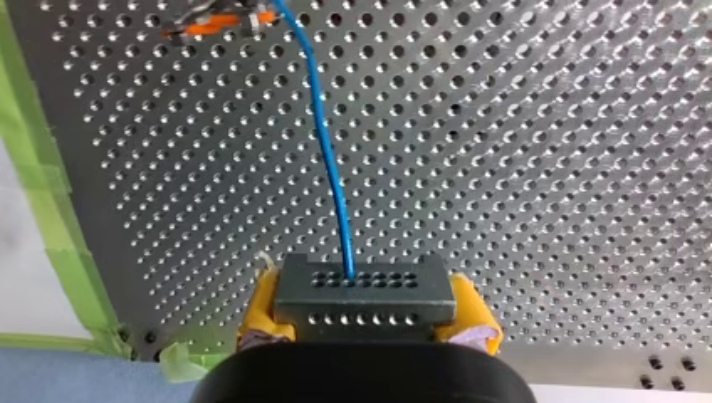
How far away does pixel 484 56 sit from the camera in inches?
12.91

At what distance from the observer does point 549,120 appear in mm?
350

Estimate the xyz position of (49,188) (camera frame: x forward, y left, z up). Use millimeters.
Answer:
(422, 257, 22)

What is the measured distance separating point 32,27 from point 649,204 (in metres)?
0.456

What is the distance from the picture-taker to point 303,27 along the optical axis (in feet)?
1.070

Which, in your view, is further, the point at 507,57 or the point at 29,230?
the point at 29,230

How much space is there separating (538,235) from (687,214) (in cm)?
10.9

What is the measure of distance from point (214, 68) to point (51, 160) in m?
0.167

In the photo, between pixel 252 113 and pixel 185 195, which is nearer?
pixel 252 113

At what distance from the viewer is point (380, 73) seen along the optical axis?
34.0 cm

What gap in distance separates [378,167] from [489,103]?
0.092 m

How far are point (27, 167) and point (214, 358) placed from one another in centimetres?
25.5

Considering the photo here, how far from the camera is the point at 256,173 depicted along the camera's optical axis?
0.396 m

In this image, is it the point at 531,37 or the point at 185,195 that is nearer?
the point at 531,37

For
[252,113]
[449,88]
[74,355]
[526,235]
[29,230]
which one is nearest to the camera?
[449,88]

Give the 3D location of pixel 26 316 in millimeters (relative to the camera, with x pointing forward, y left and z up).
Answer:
(531, 348, -106)

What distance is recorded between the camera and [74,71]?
0.358 meters

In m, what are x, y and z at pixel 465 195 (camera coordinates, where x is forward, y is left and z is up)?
(0.391, -0.084, 0.016)

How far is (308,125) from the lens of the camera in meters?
0.367

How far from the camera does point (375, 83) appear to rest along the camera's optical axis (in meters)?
0.344

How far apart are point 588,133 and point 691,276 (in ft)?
0.558

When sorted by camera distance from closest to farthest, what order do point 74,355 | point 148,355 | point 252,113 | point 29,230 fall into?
point 252,113 < point 29,230 < point 148,355 < point 74,355

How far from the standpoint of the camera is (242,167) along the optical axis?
393 mm
